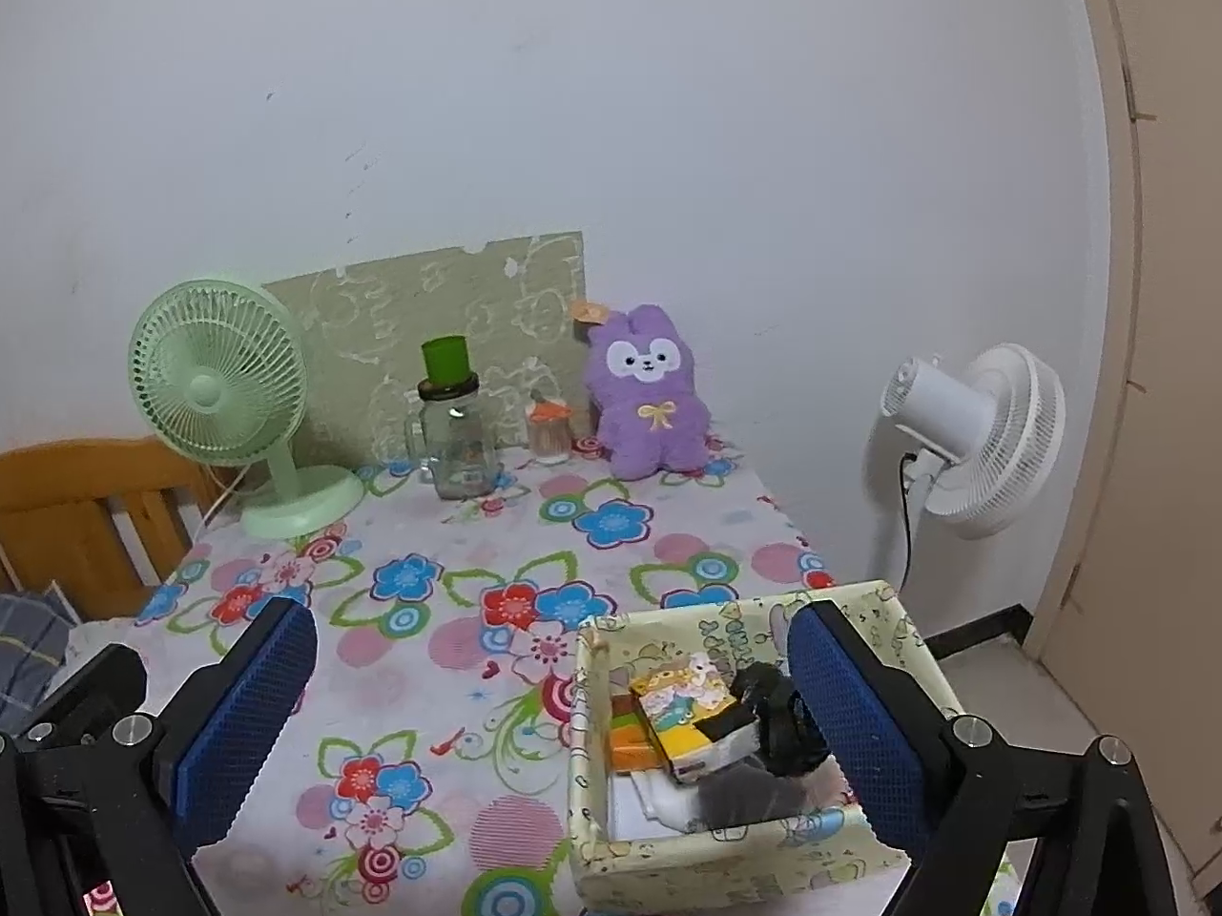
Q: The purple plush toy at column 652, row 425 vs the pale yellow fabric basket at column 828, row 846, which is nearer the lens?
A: The pale yellow fabric basket is nearer the lens.
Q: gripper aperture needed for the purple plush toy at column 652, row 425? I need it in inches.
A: That'd be about 4.7 inches.
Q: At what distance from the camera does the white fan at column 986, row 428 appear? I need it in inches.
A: 25.1 inches from the camera.
